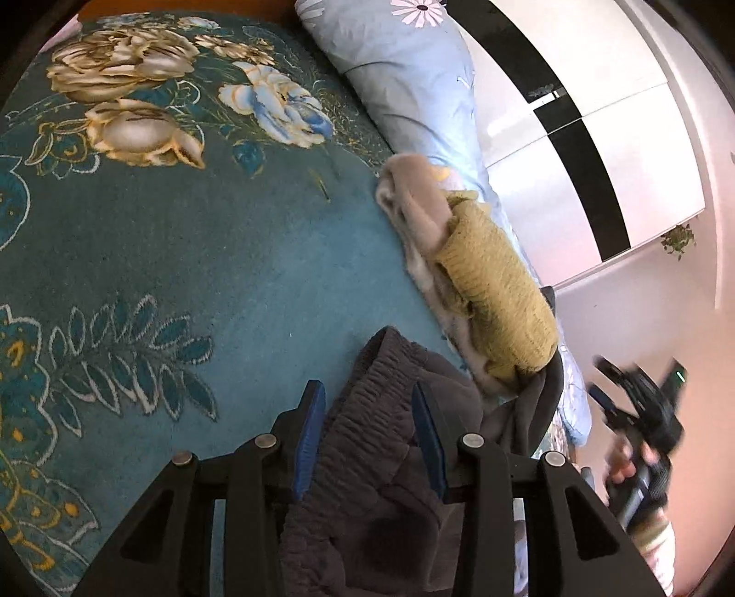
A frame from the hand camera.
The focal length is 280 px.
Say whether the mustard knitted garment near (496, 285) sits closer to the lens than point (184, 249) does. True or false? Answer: False.
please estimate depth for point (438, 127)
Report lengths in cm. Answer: Around 48.7 cm.
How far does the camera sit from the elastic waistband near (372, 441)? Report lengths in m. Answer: About 0.147 m from the camera.
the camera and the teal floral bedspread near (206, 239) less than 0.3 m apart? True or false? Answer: True.
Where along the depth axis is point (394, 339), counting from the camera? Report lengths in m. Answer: About 0.206 m from the camera.
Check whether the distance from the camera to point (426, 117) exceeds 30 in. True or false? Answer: False.
